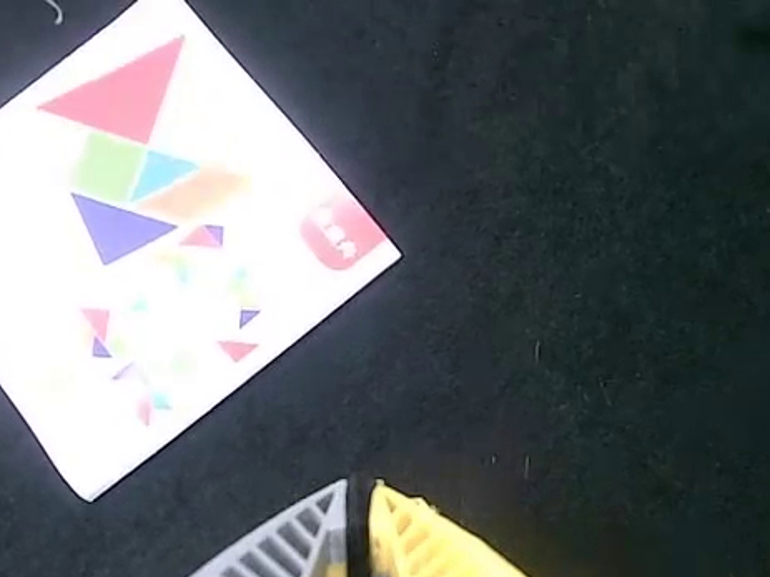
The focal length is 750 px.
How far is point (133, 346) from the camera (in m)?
0.191
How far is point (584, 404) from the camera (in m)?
0.187
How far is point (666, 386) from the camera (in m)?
0.187
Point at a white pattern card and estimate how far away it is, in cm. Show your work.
Location: (132, 233)
Endpoints: (20, 95), (244, 381)
Span in pixels = sqrt((244 - 20)**2 + (381 - 95)**2) = 363 px
True span ~ 9.8 cm
Distance from the camera = focal length * true span / span in pixels = 750 * 9.8 / 363 = 20.2 cm
